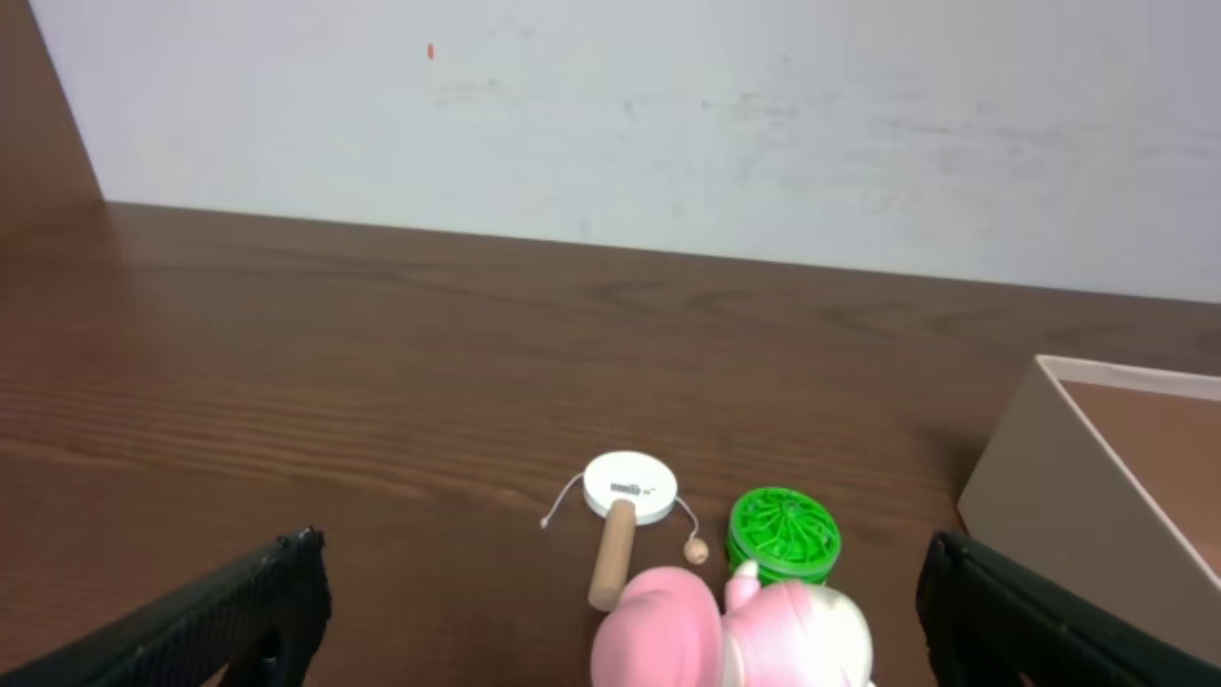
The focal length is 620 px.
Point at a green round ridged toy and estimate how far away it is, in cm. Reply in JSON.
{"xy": [783, 525], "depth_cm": 29.2}
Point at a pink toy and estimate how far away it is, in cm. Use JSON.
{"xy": [786, 640], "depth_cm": 22.3}
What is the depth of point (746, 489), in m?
0.345
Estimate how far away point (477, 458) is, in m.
0.351
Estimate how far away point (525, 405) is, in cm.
39.5
